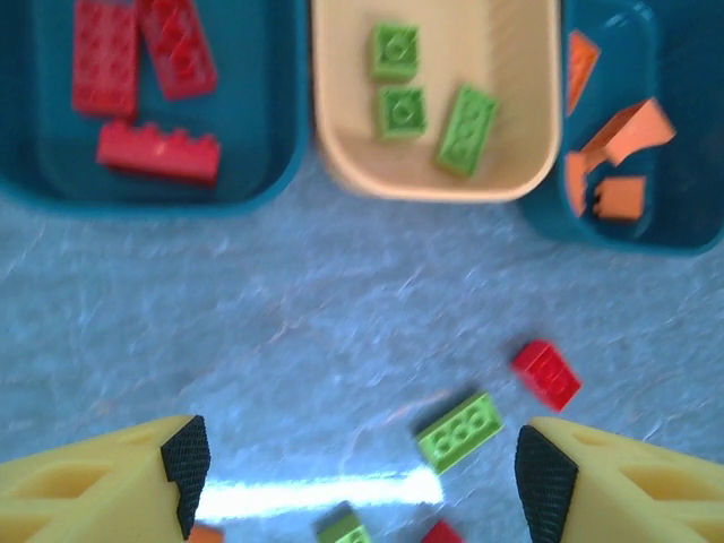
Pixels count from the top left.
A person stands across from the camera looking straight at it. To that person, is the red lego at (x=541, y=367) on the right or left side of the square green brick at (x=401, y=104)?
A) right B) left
B) left
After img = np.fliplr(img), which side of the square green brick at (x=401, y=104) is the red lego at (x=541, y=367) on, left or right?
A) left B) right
A) left
